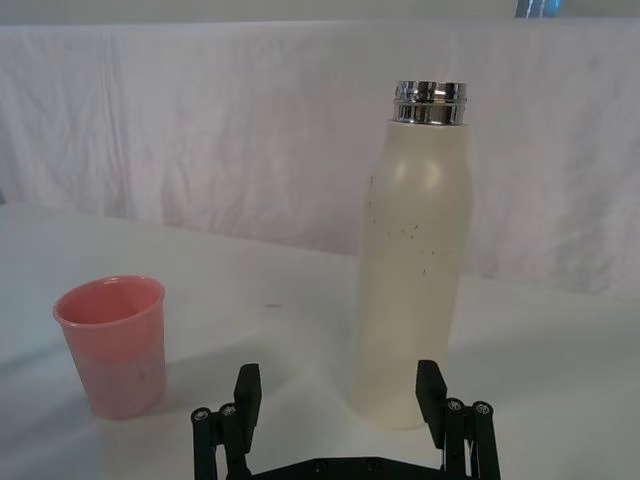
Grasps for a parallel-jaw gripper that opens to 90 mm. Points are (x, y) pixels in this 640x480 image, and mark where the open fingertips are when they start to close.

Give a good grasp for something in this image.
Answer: [[43, 353], [183, 317]]

